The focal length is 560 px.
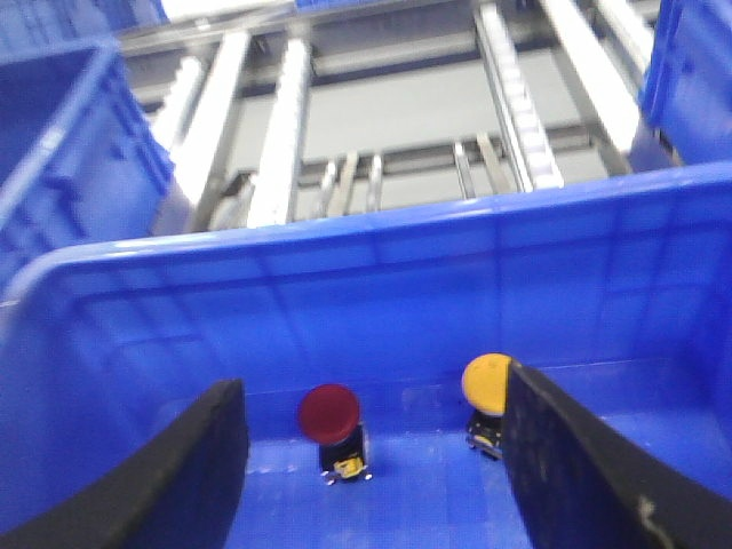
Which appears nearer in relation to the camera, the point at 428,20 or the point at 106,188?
the point at 106,188

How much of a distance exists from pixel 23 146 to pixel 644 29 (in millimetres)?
798

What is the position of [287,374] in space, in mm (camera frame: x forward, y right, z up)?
(421, -56, -84)

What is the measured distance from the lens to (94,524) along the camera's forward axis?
6.7 centimetres

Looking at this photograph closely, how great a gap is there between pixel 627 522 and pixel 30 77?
708mm

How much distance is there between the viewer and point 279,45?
0.94 m

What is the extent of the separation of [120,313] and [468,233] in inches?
9.13

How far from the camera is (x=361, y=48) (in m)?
0.94

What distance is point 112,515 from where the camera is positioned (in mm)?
69

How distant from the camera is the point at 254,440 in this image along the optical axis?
42.1 centimetres

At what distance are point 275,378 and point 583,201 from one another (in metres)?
0.25

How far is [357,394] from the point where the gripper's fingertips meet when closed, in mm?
319

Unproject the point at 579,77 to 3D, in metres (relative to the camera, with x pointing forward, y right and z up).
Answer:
(0.670, 0.256, 0.217)

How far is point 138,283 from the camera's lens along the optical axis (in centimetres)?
35.3

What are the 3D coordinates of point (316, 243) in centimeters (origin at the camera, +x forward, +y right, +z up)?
(32.5, -2.7, 1.1)

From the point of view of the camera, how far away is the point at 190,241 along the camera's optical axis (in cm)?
33.6

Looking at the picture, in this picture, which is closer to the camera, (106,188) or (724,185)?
(724,185)

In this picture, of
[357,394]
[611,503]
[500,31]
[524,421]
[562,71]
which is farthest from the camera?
[500,31]

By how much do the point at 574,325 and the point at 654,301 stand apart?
5.0cm

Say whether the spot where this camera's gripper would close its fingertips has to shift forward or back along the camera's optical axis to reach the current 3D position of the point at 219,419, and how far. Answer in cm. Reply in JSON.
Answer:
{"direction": "back", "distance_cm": 1.9}

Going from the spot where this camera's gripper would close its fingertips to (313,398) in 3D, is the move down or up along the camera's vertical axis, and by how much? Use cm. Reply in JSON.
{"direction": "down", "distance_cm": 5.2}

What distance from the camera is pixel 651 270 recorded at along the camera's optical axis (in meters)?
0.34

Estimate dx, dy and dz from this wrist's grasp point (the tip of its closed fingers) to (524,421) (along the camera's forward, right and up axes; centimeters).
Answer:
(-1.5, 2.6, 0.3)

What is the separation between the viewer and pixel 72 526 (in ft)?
0.22

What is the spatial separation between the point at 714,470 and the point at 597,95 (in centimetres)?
41.7

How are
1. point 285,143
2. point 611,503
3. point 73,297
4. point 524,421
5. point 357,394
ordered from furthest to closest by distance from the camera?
point 285,143 > point 357,394 > point 73,297 > point 524,421 > point 611,503

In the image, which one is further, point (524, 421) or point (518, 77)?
point (518, 77)
